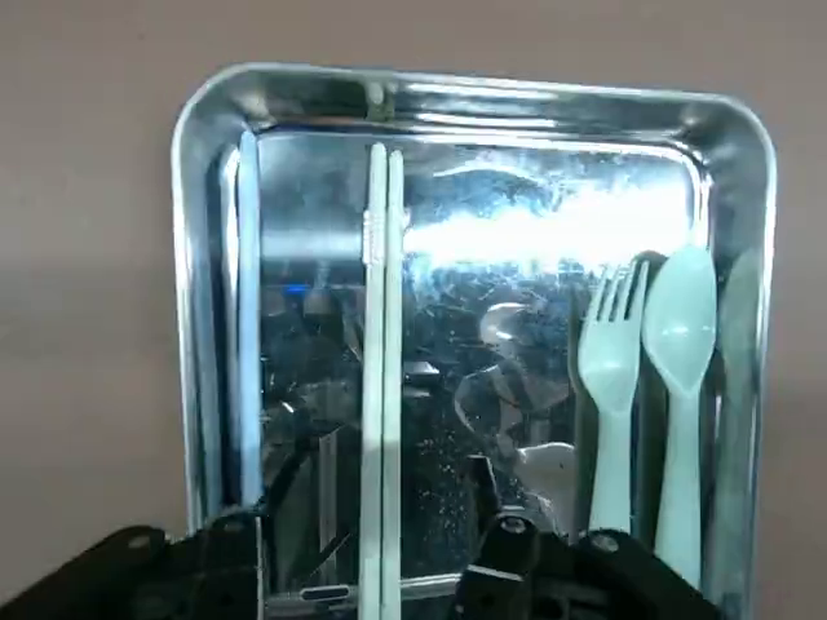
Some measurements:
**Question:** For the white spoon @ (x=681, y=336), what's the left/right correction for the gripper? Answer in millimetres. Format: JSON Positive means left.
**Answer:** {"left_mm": -106}

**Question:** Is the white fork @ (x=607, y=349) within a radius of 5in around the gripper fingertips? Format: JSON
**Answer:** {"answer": true}

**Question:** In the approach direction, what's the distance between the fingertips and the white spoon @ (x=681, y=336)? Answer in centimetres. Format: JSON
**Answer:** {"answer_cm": 4}

